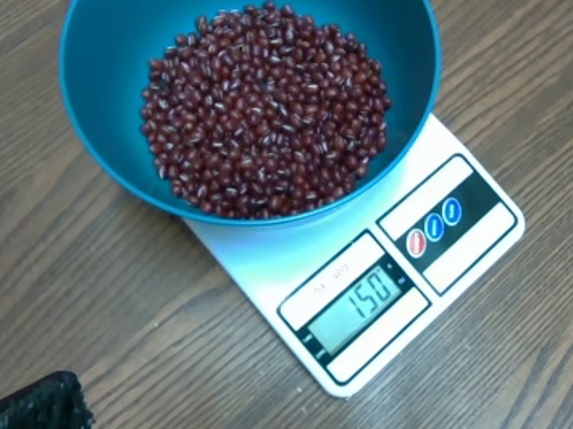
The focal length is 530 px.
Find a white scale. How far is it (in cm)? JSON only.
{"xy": [351, 274], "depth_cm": 28.9}
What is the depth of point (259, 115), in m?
0.28
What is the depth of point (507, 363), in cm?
29.8
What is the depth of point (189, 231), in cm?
31.0
